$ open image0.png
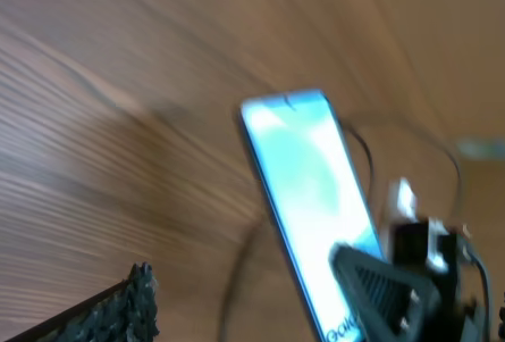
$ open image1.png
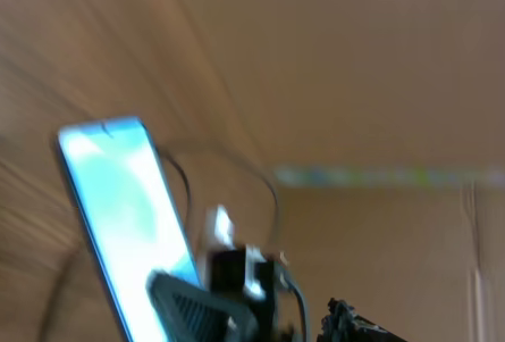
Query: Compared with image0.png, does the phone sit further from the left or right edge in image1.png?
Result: right
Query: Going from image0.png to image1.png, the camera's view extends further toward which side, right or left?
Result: right
